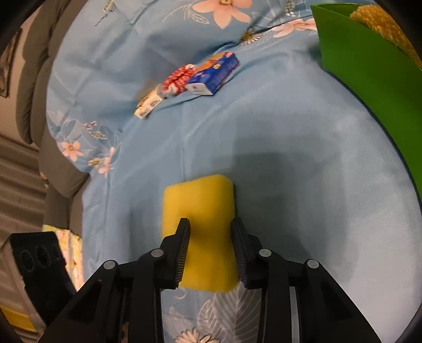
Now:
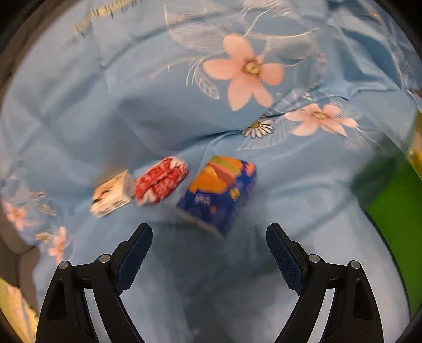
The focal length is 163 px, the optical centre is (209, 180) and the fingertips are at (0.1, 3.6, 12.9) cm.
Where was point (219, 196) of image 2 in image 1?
[207, 69]
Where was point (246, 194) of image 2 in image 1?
[228, 69]
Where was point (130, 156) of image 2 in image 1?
[161, 70]
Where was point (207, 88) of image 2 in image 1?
[199, 19]
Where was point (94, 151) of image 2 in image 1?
[136, 73]
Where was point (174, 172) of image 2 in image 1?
[188, 72]
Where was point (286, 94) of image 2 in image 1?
[265, 13]
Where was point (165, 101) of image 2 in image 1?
[175, 32]
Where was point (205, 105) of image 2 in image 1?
[201, 28]
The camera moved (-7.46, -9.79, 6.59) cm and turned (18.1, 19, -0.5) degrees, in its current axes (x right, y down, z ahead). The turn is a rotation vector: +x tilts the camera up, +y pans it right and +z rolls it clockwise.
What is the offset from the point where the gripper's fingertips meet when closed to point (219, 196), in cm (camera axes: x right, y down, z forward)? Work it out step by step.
In image 1: (207, 69)
Lens distortion: too large to triangulate
Depth by eye ≈ 13.7 cm
Right of the camera = (x − centre x) × depth / focal length = (219 − 209) × 13.7 / 163 = 0.8 cm
Down from the camera = (y − centre y) × depth / focal length = (196 − 180) × 13.7 / 163 = 1.3 cm
From the fingertips = (right, down, depth) − fingertips = (0.8, 1.3, 13.7) − (0.1, 3.6, 12.9) = (0.7, -2.3, 0.8) cm
Between the fingers? no
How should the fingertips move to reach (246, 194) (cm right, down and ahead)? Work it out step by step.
In image 1: (228, 69)
Lens distortion: large, but it has little effect on this depth
Corrected for the turn = (228, 69) rotated by (-18.1, -19, 0.5) degrees = (175, 132)
Disparity in x = 175 − 246 = -71 px
Pixels from centre = 175 − 209 = -34 px
Depth = (focal length × move right − pixels from centre × move ahead) / disparity = (163 × (-7.46) − (-34) × 6.59) / (-71) = (-1215.98 − (-224.06)) / (-71) = -991.92 / (-71) = 14.0 cm
Right of the camera = (x − centre x) × depth / focal length = (246 − 209) × 14.0 / 163 = 3.2 cm
Down from the camera = (y − centre y) × depth / focal length = (194 − 180) × 14.0 / 163 = 1.2 cm
From the fingertips = (right, down, depth) − fingertips = (3.2, 1.2, 14.0) − (0.1, 3.6, 12.9) = (3.1, -2.4, 1.1) cm
Between the fingers? no
